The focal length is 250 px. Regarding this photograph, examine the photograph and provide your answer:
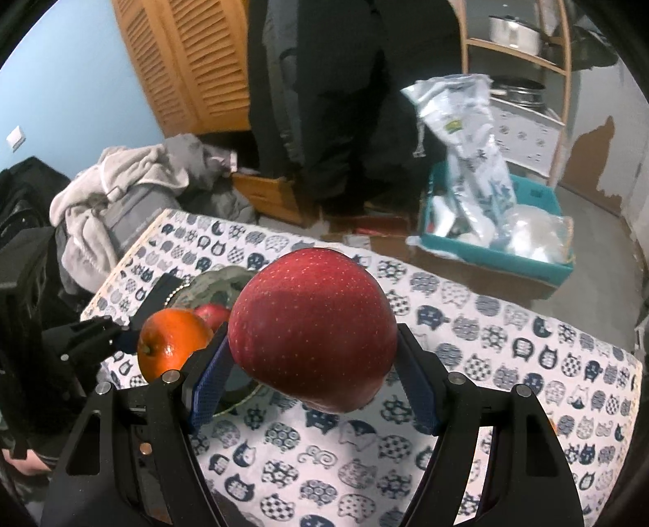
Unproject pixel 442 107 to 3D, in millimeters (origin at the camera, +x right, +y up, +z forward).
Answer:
(213, 275, 353)

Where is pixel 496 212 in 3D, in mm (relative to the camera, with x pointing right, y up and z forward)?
(348, 102, 420)

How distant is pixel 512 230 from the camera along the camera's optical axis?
40.0 cm

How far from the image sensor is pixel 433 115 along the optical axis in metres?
0.36

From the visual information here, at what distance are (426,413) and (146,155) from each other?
2.601 feet

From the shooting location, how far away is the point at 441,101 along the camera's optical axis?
350mm

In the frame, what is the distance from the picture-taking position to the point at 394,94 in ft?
1.37

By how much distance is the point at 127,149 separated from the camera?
56.0 centimetres

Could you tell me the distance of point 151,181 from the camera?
52.7 centimetres

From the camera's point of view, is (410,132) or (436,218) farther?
(436,218)

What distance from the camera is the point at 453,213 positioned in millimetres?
490

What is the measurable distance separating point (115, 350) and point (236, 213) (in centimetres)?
90.5

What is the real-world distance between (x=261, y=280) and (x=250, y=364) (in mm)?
33

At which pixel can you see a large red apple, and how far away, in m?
(312,329), 0.082 m

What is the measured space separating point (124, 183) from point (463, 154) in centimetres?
76.9

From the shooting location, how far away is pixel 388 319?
0.320 ft

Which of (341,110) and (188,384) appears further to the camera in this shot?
(341,110)

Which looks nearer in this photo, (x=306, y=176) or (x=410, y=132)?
(x=410, y=132)
